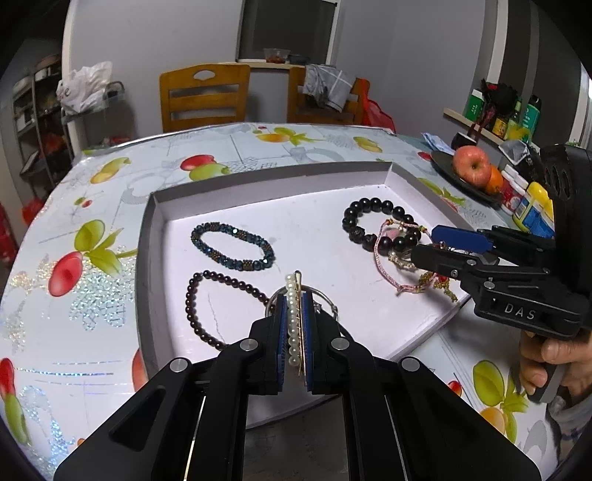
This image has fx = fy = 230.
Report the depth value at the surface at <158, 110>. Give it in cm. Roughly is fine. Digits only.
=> 84
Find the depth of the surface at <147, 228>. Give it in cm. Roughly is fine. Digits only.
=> 15
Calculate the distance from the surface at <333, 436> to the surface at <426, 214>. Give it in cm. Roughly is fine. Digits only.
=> 25
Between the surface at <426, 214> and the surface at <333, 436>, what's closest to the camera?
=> surface at <333, 436>
